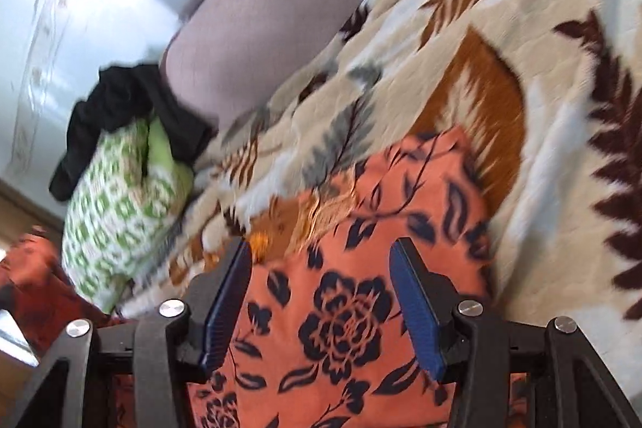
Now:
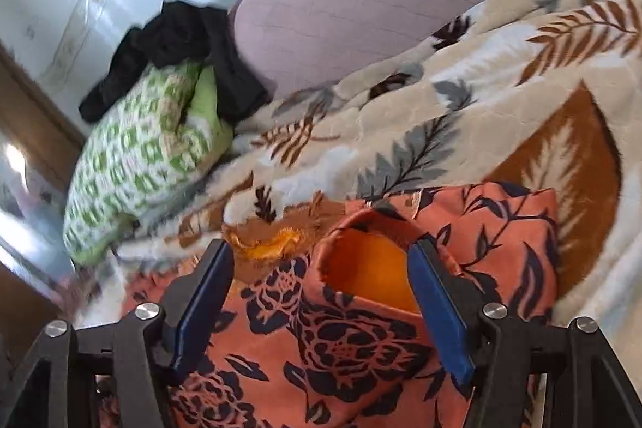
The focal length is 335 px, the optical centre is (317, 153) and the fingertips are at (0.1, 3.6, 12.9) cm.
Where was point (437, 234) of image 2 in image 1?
[371, 195]
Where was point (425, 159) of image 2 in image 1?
[353, 138]
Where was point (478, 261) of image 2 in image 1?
[408, 203]
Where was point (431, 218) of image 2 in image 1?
[365, 184]
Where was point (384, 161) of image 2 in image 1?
[319, 152]
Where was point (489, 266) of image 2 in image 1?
[417, 204]
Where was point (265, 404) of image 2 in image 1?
[257, 401]
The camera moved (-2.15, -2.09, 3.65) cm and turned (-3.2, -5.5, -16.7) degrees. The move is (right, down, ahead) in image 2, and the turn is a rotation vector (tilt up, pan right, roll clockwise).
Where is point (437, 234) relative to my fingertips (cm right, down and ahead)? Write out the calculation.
Match in image 1: (371, 195)
Lens distortion: too large to triangulate
Depth ≈ 19.5 cm
Right of the camera ≈ 7.4 cm
Down from the camera ≈ 5.0 cm
Offset = (right, down, depth) − fingertips = (7.4, 5.0, 19.5) − (0.1, 3.6, 12.9) = (7.3, 1.4, 6.6) cm
If I closed now, would that point be between the fingertips? no
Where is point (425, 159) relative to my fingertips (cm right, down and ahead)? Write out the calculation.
Match in image 1: (353, 138)
Lens distortion: too large to triangulate
Depth ≈ 26.3 cm
Right of the camera ≈ 8.7 cm
Down from the camera ≈ 0.5 cm
Offset = (right, down, depth) − fingertips = (8.7, 0.5, 26.3) − (0.1, 3.6, 12.9) = (8.6, -3.1, 13.4) cm
If I closed now, would that point be between the fingertips? no
